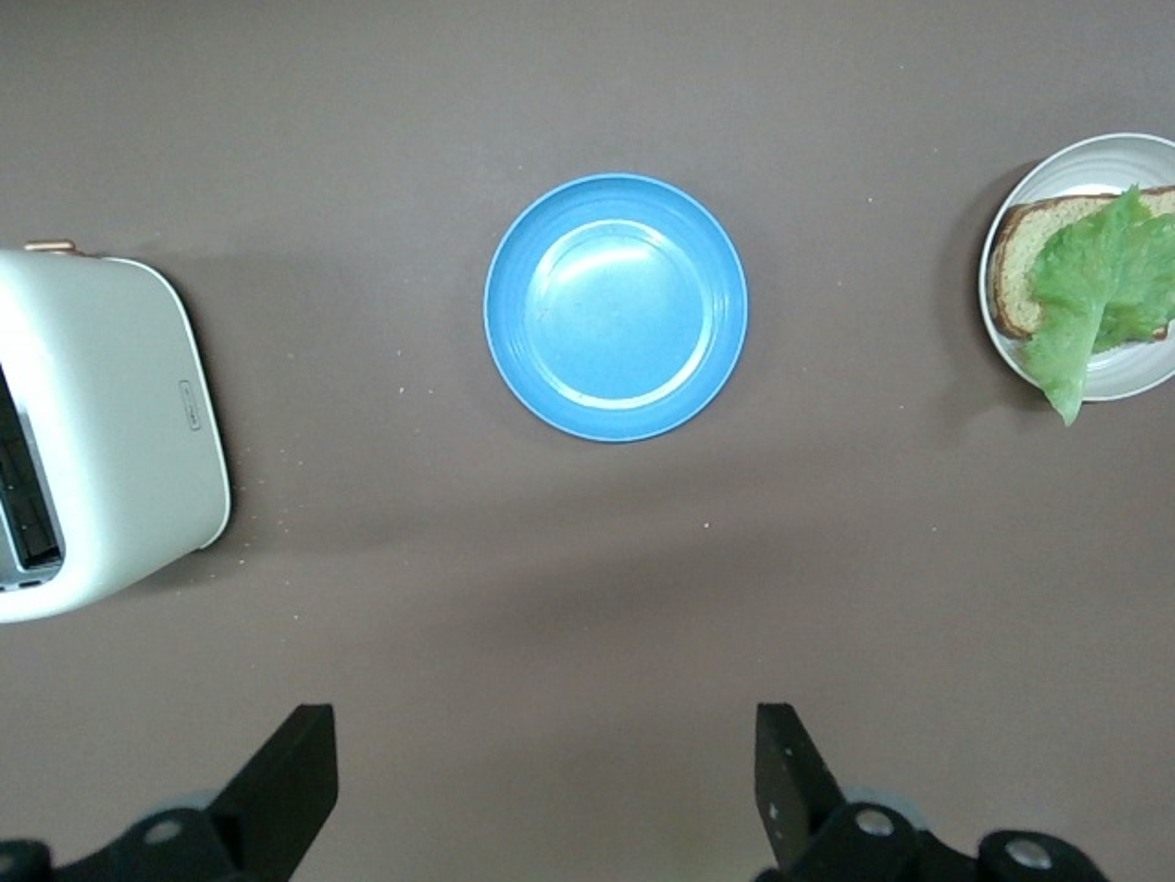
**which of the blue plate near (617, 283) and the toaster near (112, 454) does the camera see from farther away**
The blue plate is more distant.

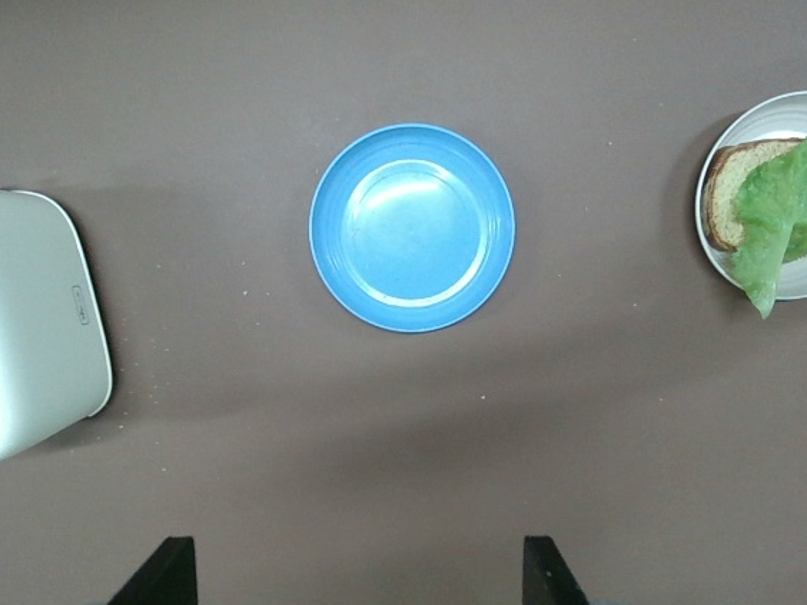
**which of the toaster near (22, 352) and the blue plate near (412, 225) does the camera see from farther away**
The blue plate is more distant.

